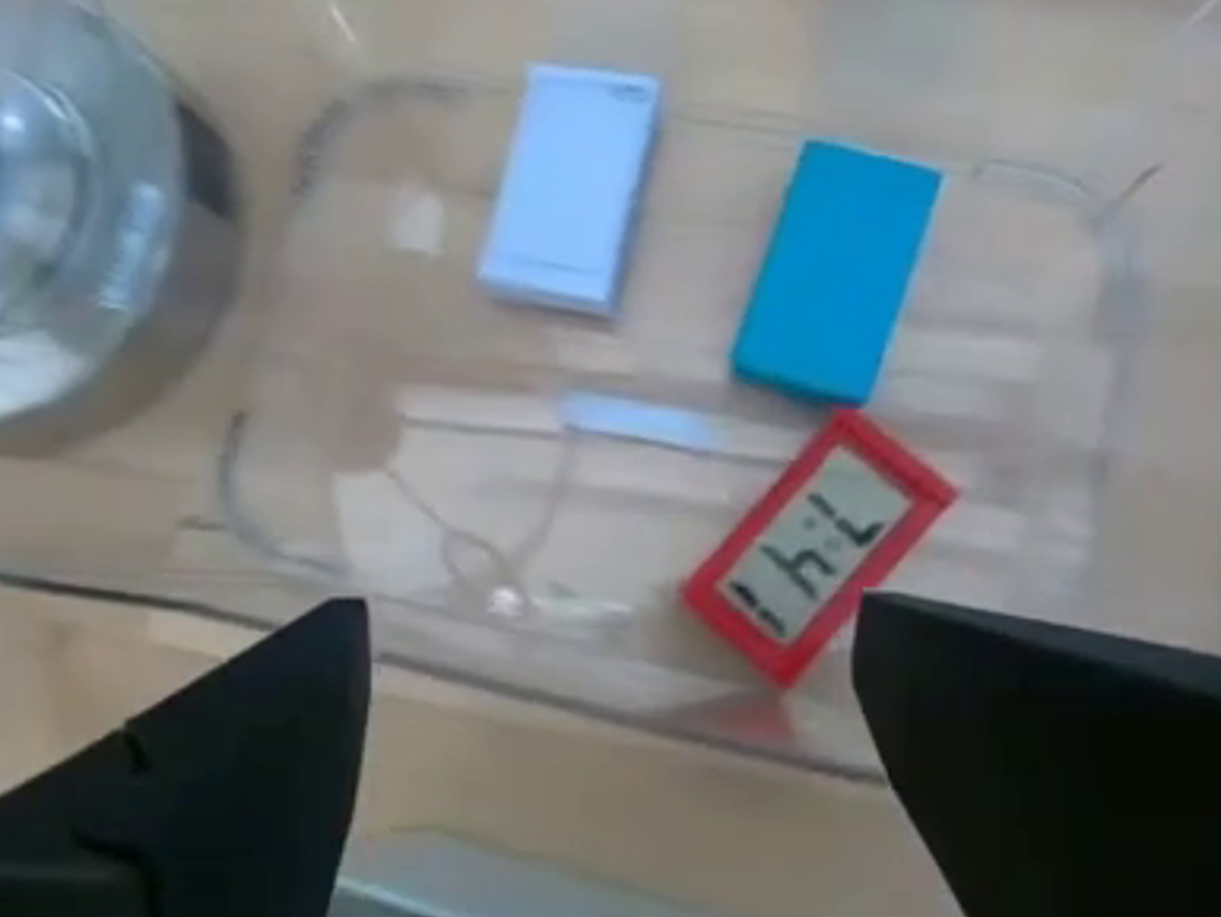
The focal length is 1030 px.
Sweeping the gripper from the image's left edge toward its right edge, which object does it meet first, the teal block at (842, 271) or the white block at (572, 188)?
the white block
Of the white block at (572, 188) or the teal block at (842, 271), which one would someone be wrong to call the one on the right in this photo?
the white block
